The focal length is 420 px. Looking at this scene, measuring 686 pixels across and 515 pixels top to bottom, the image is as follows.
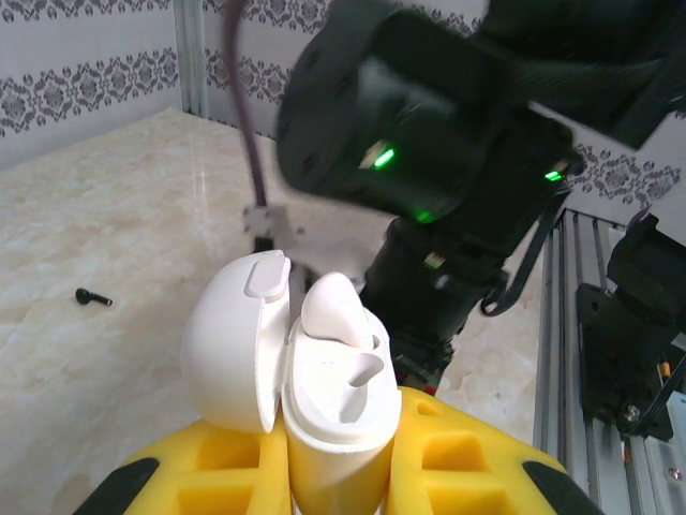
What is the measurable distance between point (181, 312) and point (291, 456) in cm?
36.1

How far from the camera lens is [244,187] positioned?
61.0cm

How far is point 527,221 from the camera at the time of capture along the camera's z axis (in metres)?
0.179

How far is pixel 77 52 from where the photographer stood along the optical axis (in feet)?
2.036

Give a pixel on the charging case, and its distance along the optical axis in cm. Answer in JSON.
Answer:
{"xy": [333, 413], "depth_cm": 7.0}

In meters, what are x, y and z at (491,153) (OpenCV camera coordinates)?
(0.061, -0.042, 0.164)

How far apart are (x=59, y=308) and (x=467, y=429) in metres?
0.424

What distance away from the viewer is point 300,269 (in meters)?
0.242

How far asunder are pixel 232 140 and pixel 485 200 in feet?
2.085

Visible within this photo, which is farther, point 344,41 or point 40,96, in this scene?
point 40,96

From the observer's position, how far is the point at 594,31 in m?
0.138

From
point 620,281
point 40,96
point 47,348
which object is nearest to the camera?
point 47,348

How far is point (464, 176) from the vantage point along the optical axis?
0.151m

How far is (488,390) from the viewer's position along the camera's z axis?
37.8 centimetres

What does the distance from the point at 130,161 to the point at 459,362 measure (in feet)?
1.774

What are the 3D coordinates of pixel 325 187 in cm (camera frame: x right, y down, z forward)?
(-0.3, -2.3, 13.4)

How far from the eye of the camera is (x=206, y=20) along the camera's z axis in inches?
30.33

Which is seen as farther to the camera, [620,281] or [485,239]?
[620,281]
